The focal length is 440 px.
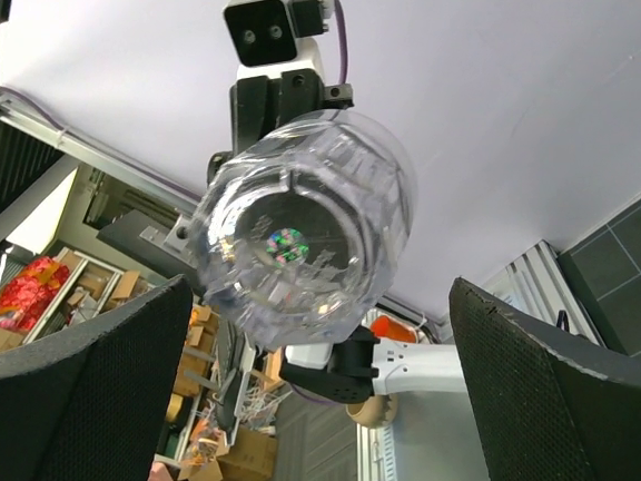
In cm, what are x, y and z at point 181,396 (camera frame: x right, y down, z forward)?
(-120.8, 136.4, 382.7)

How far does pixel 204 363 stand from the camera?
4.061 m

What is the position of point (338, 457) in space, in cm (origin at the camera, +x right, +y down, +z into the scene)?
(11.0, 128.7, 259.6)

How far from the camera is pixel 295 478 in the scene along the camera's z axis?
2912mm

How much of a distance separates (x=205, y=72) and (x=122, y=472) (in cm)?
65.4

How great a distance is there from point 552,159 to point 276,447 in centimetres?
326.6

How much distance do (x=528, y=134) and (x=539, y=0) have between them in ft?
0.635

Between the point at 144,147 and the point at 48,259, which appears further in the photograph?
the point at 48,259

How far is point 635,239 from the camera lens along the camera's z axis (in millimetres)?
653

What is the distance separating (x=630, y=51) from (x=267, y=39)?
0.581 metres

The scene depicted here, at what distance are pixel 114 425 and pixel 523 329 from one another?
0.310ft

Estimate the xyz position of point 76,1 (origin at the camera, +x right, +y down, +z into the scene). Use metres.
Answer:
(-0.348, -0.340, 0.614)

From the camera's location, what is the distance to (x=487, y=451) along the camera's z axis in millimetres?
116

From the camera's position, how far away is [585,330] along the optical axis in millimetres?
658

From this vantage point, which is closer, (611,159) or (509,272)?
(611,159)

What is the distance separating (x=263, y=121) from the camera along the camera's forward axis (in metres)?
0.254

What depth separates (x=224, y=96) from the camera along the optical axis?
684 millimetres

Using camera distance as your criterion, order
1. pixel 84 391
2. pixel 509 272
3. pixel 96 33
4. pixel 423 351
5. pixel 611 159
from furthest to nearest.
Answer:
pixel 509 272 > pixel 611 159 > pixel 96 33 > pixel 423 351 > pixel 84 391

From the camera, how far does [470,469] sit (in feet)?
2.373

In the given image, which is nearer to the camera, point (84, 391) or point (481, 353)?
point (84, 391)

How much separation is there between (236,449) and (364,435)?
2488 mm

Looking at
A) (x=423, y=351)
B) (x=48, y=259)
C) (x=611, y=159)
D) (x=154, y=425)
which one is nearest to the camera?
(x=154, y=425)

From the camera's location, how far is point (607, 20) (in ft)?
1.867
